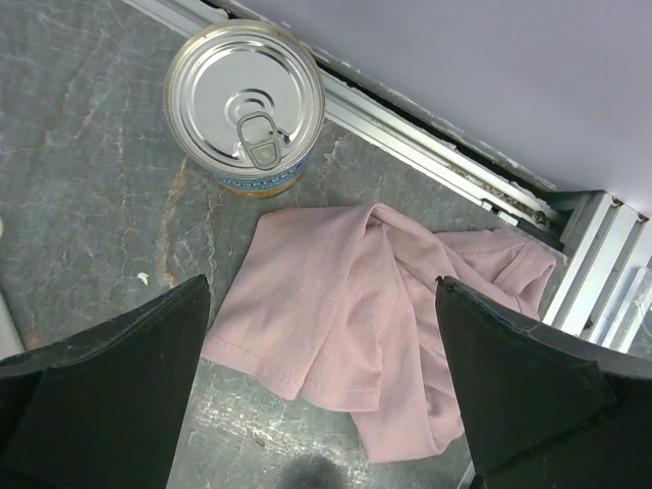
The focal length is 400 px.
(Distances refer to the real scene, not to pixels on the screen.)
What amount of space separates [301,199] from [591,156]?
241 mm

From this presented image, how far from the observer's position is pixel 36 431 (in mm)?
61

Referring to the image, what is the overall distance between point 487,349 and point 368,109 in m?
0.321

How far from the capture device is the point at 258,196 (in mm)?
301

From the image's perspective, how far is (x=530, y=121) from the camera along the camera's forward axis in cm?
32.2

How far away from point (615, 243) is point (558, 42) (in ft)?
0.713

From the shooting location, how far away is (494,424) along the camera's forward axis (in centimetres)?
10.0

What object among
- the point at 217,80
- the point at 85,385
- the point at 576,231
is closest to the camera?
the point at 85,385

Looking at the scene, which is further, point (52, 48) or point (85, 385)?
point (52, 48)

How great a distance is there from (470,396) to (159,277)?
264 mm

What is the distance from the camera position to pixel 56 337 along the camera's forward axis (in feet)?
1.002

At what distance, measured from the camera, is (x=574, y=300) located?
14.02 inches

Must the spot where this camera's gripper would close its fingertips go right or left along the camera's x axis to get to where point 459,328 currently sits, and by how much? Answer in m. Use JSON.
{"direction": "right", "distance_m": 0.044}

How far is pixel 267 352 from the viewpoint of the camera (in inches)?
11.58

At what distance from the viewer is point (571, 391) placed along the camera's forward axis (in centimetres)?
6.9

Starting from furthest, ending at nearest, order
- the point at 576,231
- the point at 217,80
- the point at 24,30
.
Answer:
the point at 576,231 > the point at 24,30 > the point at 217,80

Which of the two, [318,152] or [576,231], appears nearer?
[318,152]

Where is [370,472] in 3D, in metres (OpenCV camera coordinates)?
(0.038, 0.194, 0.338)

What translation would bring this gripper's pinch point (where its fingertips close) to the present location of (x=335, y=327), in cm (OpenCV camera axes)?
(0.9, 4.0, 13.0)

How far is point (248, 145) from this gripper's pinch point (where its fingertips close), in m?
0.103

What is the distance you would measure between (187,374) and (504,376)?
0.308 ft

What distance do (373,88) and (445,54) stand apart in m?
0.098

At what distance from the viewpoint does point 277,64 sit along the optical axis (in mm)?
214

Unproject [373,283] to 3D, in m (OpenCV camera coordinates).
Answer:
(0.033, 0.027, 0.280)

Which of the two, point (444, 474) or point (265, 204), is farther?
point (444, 474)

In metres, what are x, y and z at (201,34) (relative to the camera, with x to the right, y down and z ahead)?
(-0.065, -0.111, 0.207)

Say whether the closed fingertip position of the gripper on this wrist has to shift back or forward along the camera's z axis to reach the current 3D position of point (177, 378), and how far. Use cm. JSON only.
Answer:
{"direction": "back", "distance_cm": 3.1}
